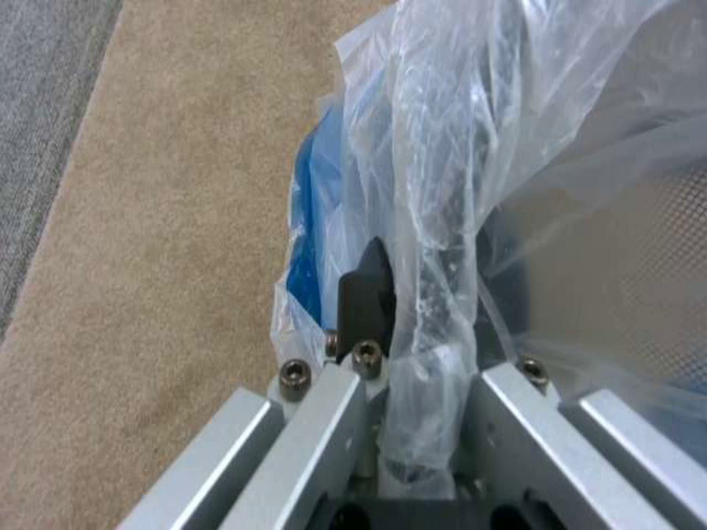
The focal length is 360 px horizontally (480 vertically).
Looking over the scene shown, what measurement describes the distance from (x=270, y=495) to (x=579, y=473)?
0.055m

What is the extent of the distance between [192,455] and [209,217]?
40.5 centimetres

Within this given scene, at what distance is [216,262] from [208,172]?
9.8 centimetres

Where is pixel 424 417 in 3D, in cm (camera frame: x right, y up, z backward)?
(1.8, -2.9, -9.2)

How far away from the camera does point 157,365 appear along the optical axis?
0.388 metres

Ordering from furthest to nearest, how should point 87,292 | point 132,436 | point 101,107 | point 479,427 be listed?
point 101,107 > point 87,292 > point 132,436 > point 479,427

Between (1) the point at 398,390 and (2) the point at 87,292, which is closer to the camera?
(1) the point at 398,390

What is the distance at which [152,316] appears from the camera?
0.403 m

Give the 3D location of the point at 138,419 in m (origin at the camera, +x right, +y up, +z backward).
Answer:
(-0.225, -0.119, -0.371)

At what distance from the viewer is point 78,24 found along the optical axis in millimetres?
542

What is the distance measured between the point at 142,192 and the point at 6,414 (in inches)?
8.86

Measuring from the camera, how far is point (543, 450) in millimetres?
69

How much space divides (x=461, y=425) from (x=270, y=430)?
2.03 inches

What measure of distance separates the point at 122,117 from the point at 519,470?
570 mm

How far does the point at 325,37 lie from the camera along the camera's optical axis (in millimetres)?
531

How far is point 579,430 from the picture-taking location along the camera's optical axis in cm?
7.9

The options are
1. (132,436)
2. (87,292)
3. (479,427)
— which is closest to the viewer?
(479,427)

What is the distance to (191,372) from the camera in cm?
38.6

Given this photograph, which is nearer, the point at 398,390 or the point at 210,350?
the point at 398,390

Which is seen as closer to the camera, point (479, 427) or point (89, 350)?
point (479, 427)

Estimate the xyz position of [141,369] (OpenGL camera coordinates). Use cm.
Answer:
(-23.1, -8.3, -38.6)

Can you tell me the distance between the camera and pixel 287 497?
6.2 cm

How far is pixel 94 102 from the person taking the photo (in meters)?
0.491
